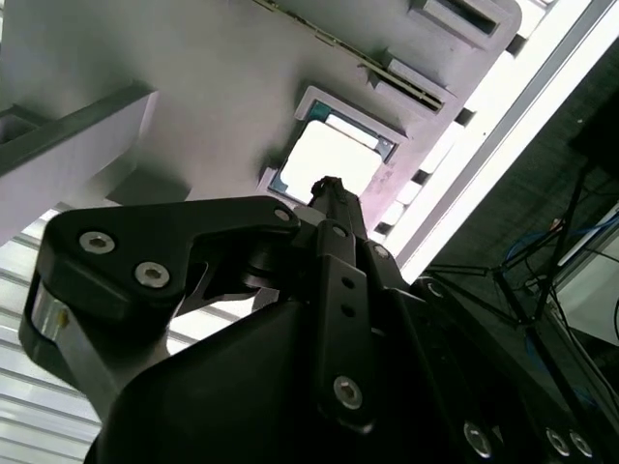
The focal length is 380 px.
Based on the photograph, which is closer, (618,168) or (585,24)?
(585,24)

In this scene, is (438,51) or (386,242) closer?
(438,51)

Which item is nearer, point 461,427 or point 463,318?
point 461,427

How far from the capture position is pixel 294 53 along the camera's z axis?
7.30 inches

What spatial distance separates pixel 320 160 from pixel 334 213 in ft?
0.195

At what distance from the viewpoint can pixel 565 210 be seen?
45.49 inches

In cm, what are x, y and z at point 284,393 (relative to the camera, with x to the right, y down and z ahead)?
(-0.4, 2.9, 6.8)

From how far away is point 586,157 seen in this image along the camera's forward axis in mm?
1070

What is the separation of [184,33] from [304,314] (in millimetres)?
159

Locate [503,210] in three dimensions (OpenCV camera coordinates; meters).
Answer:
(0.598, -0.057, 1.168)

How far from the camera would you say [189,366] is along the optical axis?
6.5cm

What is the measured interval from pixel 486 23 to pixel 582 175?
3.747 feet

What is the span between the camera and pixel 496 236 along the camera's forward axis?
3.990 feet

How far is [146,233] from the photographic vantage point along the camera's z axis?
84 millimetres

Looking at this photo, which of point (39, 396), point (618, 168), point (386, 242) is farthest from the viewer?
point (618, 168)

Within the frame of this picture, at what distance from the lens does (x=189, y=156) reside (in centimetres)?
21.5

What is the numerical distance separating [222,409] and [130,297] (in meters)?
0.026

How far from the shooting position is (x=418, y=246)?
249mm

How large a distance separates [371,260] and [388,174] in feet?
0.344

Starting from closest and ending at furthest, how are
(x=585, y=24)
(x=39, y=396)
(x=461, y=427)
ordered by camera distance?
(x=461, y=427)
(x=585, y=24)
(x=39, y=396)

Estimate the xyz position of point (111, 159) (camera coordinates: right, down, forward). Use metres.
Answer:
(-0.094, -0.034, 0.182)

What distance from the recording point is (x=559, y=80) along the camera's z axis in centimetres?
19.3

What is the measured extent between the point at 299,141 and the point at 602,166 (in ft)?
3.842
